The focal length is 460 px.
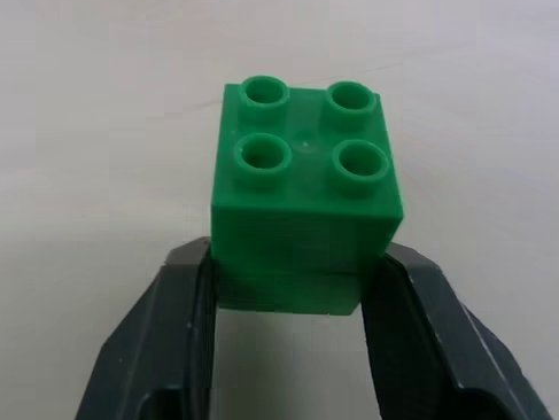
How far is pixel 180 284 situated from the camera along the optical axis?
7.3 cm

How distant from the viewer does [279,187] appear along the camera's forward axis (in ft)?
0.25

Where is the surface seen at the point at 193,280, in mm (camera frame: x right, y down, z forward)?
(-14, 12, 74)

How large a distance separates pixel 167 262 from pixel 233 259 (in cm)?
1.2

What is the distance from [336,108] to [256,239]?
2.8 centimetres

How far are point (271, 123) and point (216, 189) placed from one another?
18 mm

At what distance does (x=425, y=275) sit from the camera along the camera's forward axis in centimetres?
7.7

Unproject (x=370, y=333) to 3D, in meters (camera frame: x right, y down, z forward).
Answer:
(0.017, 0.024, 0.087)

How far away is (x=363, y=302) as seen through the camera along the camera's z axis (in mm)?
93

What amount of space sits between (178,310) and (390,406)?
3.8cm

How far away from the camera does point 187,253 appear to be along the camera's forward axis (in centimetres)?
8.4

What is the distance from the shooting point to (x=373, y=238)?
0.255 feet

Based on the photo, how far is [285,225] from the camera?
77 millimetres

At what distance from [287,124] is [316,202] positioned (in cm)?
1.9

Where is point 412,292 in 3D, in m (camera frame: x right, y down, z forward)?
(0.021, 0.013, 0.073)

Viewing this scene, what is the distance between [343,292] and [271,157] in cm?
3.1

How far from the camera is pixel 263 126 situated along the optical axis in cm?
8.6

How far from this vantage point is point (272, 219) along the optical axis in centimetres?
7.6
